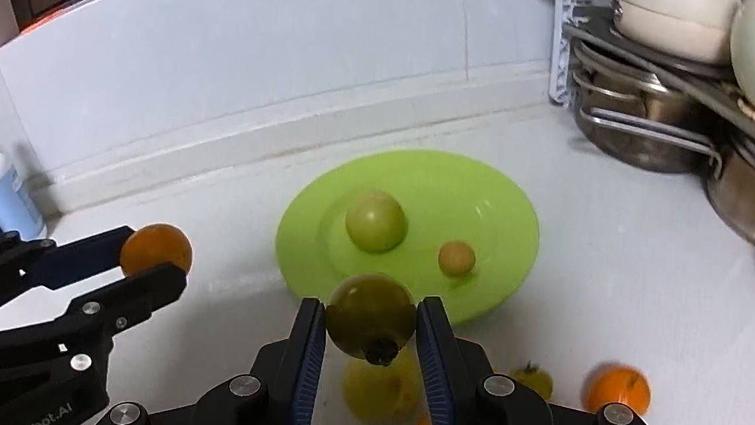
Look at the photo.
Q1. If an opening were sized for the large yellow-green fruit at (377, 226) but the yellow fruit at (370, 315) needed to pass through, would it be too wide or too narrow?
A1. Too wide

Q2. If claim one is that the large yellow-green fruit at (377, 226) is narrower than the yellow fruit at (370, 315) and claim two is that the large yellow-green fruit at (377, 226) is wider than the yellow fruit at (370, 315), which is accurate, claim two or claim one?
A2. Claim two

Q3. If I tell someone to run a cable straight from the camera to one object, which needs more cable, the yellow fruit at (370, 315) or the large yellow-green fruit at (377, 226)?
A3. The large yellow-green fruit

